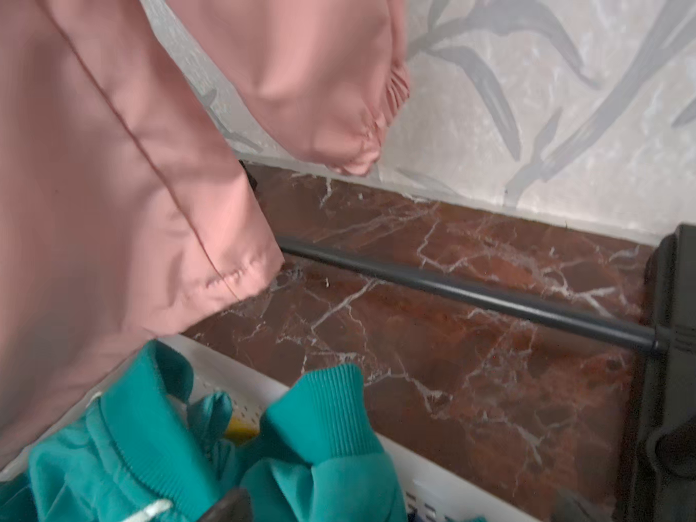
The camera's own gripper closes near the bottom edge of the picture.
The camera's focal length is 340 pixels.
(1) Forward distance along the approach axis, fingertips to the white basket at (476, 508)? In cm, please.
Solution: ~3.4 centimeters
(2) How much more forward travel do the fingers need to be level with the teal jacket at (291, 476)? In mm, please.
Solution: ~39 millimeters
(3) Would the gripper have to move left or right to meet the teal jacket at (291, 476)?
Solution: left
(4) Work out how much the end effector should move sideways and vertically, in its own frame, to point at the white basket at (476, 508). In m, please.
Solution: right 0.032 meters, then down 0.050 meters
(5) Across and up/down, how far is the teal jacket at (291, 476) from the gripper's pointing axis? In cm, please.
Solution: left 4.7 centimeters, then down 3.9 centimeters
